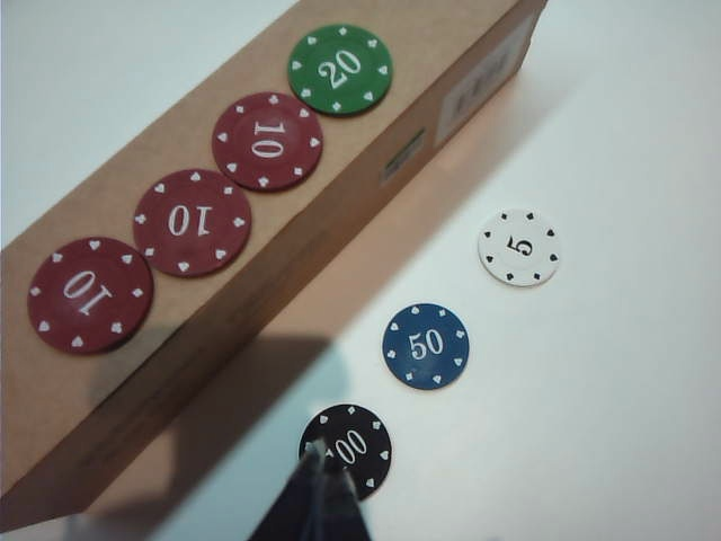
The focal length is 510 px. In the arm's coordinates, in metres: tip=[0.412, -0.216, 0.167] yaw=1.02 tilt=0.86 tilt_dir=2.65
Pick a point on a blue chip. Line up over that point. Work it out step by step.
Blue chip: at (427, 346)
Where the gripper would land: (363, 467)
Offset right in the image ≈ 0.027 m
Offset up in the image ≈ 0.050 m
Image right, in the arm's axes = (cos(yaw), sin(yaw)) = (cos(1.02), sin(1.02)) = (0.523, 0.852)
Image up, in the arm's axes = (-sin(yaw), cos(yaw)) = (-0.852, 0.523)
Move = offset right × image right + offset up × image up = 0.027 × (0.523, 0.852) + 0.050 × (-0.852, 0.523) = (-0.028, 0.049) m
New position = tip + move = (0.412, -0.216) + (-0.028, 0.049) = (0.384, -0.167) m
Length of the move = √((-0.028)² + 0.049²) = 0.056 m
Lined up to begin with (within 0.02 m)? 0.056 ≥ 0.02, so no
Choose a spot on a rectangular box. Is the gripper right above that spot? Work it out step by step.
Rectangular box: at (260, 287)
Where the gripper would land: (363, 467)
Offset right in the image ≈ -0.038 m
Offset up in the image ≈ 0.062 m
Image right, in the arm's axes = (cos(yaw), sin(yaw)) = (cos(1.02), sin(1.02)) = (0.523, 0.852)
Image up, in the arm's axes = (-sin(yaw), cos(yaw)) = (-0.852, 0.523)
Move = offset right × image right + offset up × image up = -0.038 × (0.523, 0.852) + 0.062 × (-0.852, 0.523) = (-0.073, 0.000) m
New position = tip + move = (0.412, -0.216) + (-0.073, 0.000) = (0.339, -0.216) m
Length of the move = √((-0.073)² + 0.000²) = 0.073 m
Lined up (within 0.02 m)? 0.073 ≥ 0.02, so no
